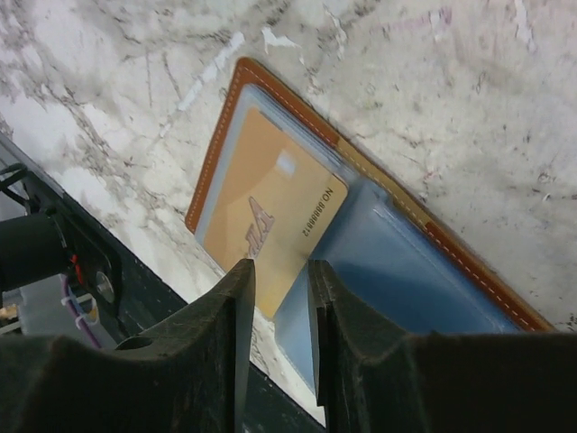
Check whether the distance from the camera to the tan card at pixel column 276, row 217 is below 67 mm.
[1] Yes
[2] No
2
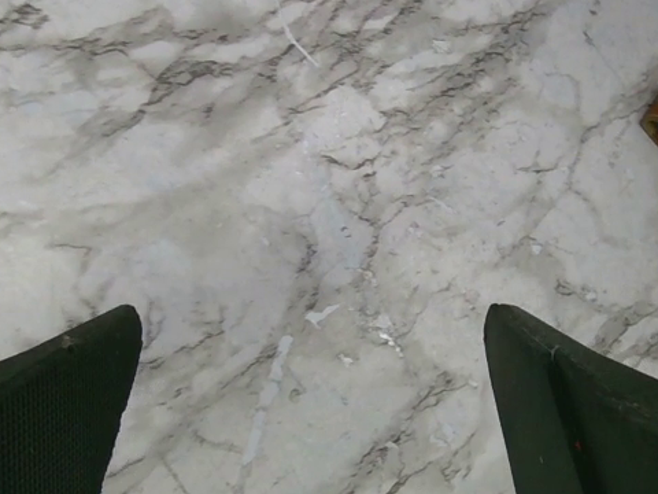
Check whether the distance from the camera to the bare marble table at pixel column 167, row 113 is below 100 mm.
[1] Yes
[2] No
2
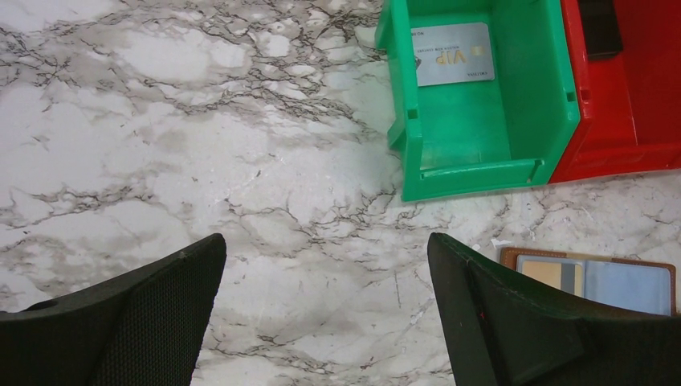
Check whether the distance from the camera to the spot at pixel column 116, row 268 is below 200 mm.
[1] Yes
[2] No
2
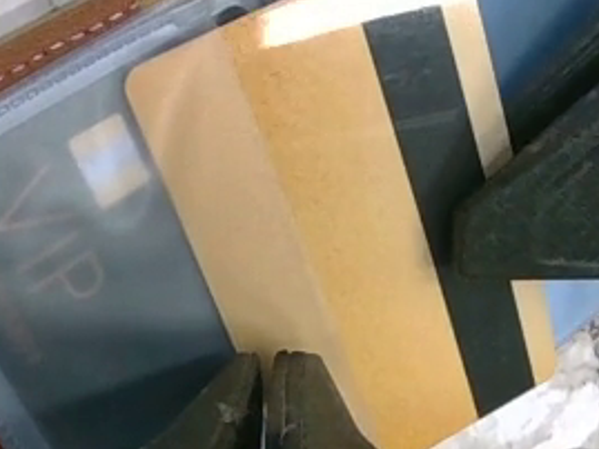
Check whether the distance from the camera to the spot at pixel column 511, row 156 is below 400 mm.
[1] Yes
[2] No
1
